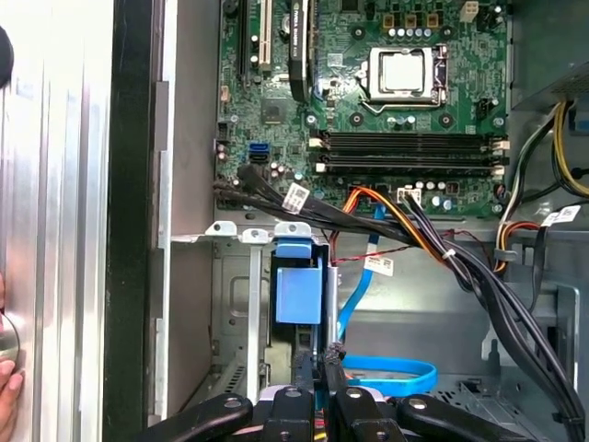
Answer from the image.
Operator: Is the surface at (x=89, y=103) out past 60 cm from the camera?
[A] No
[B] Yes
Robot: A
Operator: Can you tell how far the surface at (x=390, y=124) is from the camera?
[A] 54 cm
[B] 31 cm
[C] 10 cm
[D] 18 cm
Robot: B
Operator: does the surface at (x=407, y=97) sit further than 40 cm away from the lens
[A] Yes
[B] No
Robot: B
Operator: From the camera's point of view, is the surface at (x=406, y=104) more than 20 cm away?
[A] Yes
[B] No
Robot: A
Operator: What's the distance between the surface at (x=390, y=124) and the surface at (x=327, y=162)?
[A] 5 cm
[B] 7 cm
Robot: B
